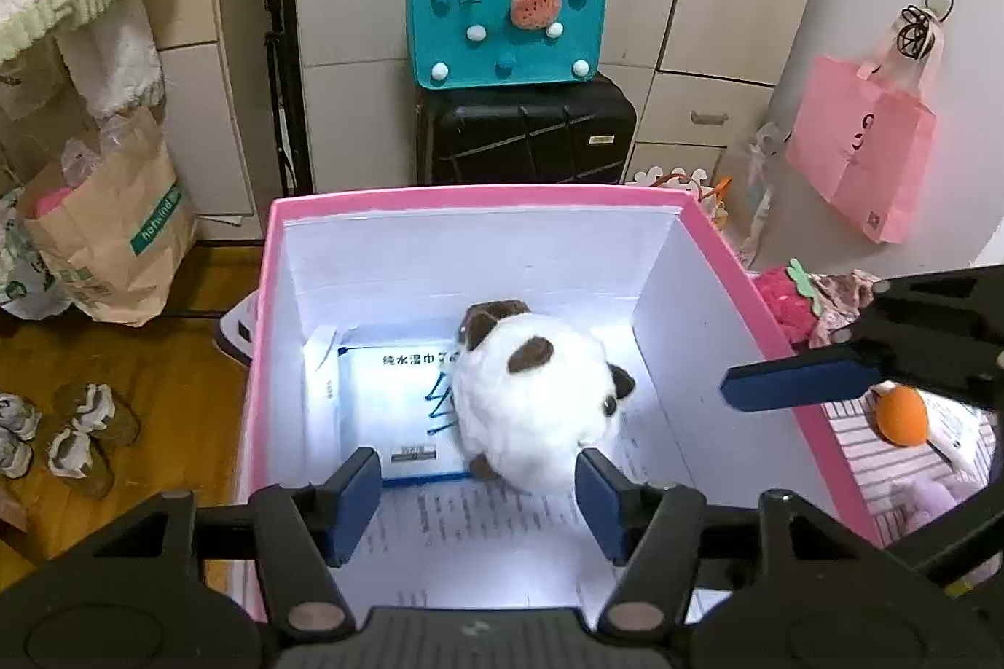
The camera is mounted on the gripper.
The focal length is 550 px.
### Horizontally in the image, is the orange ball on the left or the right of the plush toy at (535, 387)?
right

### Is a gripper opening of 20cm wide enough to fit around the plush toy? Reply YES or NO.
YES

